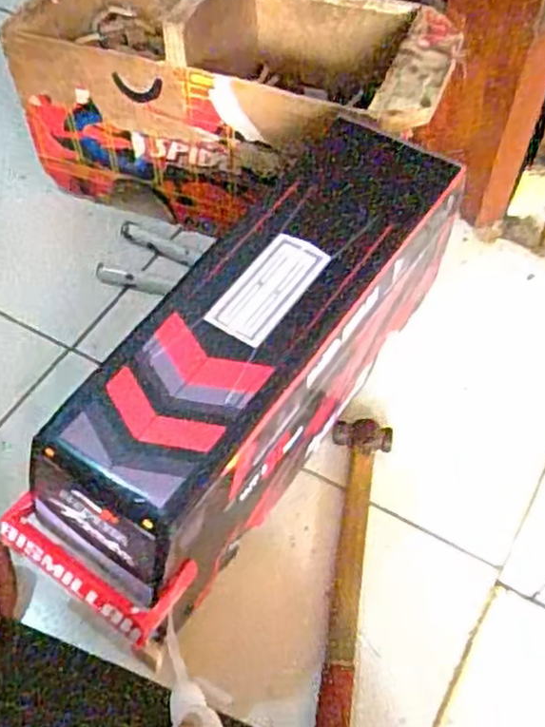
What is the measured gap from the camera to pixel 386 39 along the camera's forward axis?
2.179ft

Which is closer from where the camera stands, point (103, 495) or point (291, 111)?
point (103, 495)

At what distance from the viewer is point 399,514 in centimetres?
54.6

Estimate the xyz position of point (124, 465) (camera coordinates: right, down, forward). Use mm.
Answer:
(-81, 55, 387)

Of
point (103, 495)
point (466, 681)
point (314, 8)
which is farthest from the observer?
point (314, 8)

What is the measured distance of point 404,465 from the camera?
56.7 centimetres

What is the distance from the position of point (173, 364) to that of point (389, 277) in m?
0.15

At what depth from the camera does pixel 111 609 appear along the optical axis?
0.40 metres

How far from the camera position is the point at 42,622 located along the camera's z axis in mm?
495

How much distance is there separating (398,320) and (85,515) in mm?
279

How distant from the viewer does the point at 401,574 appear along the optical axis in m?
0.52

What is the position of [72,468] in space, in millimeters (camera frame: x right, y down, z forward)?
(-109, 57, 387)

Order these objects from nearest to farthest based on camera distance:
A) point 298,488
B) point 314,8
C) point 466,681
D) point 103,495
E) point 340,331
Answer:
1. point 103,495
2. point 340,331
3. point 466,681
4. point 298,488
5. point 314,8

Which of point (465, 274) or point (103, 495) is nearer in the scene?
point (103, 495)

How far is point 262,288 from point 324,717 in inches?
10.83

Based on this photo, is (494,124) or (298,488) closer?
(298,488)

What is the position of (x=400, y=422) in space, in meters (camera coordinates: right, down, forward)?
(0.103, 0.048, 0.582)

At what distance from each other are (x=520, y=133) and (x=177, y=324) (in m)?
0.39

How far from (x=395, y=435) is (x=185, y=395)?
0.23 meters

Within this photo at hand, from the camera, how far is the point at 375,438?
564mm

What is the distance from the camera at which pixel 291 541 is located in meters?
0.53

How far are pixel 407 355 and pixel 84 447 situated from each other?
1.018ft

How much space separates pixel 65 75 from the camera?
62.8 cm
